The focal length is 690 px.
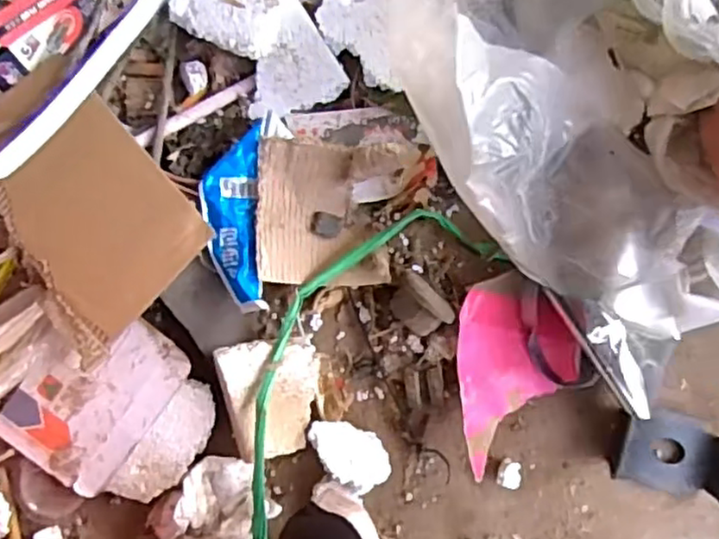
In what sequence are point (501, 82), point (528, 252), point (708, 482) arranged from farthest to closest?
1. point (708, 482)
2. point (528, 252)
3. point (501, 82)

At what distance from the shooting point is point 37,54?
17.18 inches

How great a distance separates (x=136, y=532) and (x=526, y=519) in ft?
0.865

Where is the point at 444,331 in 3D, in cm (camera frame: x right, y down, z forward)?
(5.6, 4.1, 45.5)

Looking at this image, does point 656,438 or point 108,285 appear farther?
point 656,438

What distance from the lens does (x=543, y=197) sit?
444 millimetres

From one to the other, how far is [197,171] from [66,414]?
0.175 metres

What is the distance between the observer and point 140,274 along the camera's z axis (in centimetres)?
40.1

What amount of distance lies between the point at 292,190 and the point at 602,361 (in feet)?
0.740

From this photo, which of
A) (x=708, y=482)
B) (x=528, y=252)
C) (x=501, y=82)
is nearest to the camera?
(x=501, y=82)

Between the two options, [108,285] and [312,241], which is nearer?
[108,285]

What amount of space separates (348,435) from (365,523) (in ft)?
0.279

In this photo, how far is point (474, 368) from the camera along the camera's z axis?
455 millimetres

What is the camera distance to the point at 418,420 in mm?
467

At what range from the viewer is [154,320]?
0.448 meters

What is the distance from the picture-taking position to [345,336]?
466 mm

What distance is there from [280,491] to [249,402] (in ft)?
0.247

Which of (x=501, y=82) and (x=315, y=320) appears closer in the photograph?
(x=501, y=82)

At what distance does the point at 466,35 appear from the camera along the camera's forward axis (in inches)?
14.79

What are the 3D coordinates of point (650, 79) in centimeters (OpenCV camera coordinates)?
(18.9, -12.4, 46.4)

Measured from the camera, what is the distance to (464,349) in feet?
1.474

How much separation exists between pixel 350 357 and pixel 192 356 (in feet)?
0.345

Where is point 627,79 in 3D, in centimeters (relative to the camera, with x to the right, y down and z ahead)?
(17.7, -12.5, 46.9)
